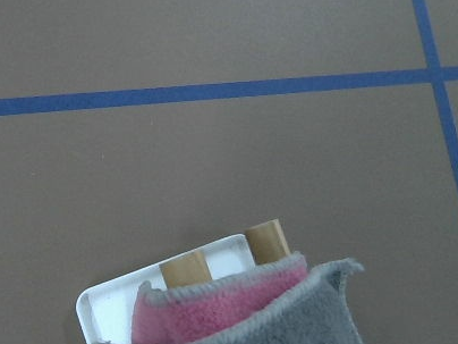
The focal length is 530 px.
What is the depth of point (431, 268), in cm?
33.4
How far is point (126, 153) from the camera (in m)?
0.31
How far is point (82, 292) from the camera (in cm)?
28.9
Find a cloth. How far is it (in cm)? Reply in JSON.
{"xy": [178, 316], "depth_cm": 16.3}
